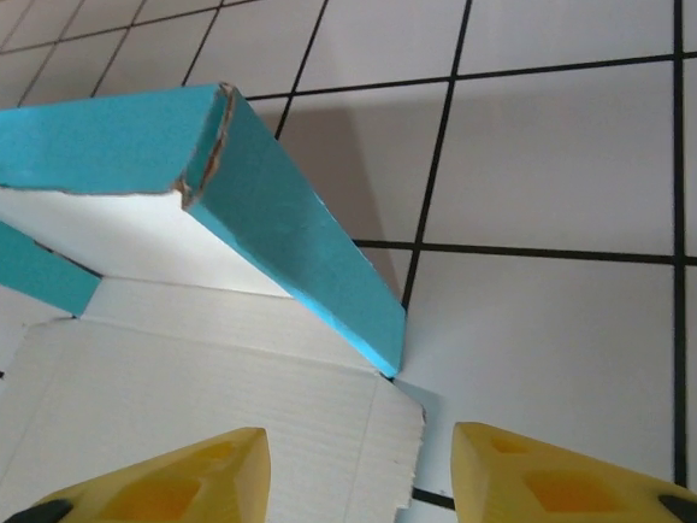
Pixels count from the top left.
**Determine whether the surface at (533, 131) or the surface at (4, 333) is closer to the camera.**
the surface at (533, 131)

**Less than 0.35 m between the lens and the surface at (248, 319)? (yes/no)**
Yes

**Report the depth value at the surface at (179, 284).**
Approximately 0.257 m.

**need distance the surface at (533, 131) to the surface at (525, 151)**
Just about 0.011 m.

